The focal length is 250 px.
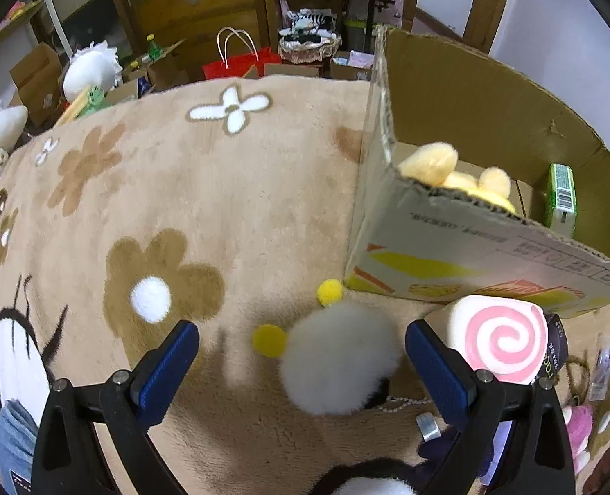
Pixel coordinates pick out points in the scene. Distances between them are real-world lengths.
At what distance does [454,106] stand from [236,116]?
0.681 feet

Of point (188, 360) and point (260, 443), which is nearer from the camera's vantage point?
point (188, 360)

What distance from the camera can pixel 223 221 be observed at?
182mm

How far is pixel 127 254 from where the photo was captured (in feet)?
0.553

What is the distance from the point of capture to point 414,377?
131mm

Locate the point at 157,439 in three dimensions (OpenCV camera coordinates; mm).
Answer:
(-100, 131, 112)

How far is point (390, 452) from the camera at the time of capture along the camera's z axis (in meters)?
0.111

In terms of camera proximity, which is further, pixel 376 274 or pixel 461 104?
pixel 461 104

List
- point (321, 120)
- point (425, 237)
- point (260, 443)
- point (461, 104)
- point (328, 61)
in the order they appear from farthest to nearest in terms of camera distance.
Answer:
point (328, 61)
point (321, 120)
point (461, 104)
point (260, 443)
point (425, 237)

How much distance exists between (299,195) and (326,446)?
0.571ft

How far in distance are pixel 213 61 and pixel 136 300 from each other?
51.83 inches

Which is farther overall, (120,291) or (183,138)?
(183,138)

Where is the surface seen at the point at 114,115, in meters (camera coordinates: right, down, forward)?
(-0.286, -0.201, 0.261)

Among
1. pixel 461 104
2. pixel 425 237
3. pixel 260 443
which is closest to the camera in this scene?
pixel 425 237

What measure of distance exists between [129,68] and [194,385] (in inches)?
46.15

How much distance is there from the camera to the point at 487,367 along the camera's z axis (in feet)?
0.286

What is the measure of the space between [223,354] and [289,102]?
244 millimetres

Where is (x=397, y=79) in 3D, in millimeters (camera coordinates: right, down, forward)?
(67, -122, 144)

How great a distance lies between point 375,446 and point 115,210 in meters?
0.283

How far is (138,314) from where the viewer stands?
0.148m

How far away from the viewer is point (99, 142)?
0.785 ft

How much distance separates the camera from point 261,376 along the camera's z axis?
13.5 centimetres

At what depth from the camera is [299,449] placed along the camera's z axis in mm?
115
